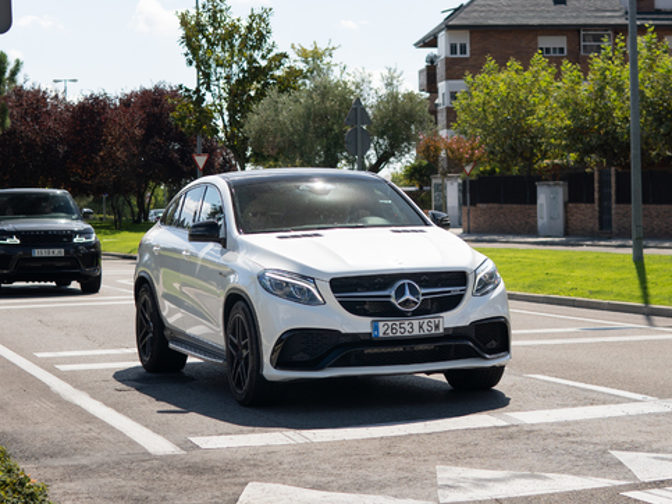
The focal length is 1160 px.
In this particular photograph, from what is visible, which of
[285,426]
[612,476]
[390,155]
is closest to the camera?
[612,476]

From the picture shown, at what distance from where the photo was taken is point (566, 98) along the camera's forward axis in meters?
40.3

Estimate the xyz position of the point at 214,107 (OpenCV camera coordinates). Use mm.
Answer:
(-4140, -4928, 40012)

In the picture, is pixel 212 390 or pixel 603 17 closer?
pixel 212 390

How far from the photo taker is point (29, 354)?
37.9ft

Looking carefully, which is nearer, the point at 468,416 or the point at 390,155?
the point at 468,416

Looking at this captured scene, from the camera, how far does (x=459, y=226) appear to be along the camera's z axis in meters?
53.7

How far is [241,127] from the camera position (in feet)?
135

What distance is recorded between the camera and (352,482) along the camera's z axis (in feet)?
18.9

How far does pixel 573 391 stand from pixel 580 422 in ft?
4.11

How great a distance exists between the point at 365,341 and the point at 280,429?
2.62ft

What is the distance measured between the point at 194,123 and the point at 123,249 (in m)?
4.90

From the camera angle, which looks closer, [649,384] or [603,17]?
[649,384]

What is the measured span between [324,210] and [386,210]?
49 cm

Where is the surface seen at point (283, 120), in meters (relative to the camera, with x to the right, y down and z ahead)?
(-2.58, -6.42, 57.02)

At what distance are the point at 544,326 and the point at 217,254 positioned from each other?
6292 millimetres

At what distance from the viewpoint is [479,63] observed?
219ft

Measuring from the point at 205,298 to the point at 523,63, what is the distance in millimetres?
60551

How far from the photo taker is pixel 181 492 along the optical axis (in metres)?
5.62

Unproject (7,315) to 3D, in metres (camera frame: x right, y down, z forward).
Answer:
(-4.47, 0.86, 15.96)

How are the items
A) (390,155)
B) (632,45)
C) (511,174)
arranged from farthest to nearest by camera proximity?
(390,155)
(511,174)
(632,45)

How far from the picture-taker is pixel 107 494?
18.4ft

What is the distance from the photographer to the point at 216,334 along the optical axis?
859cm
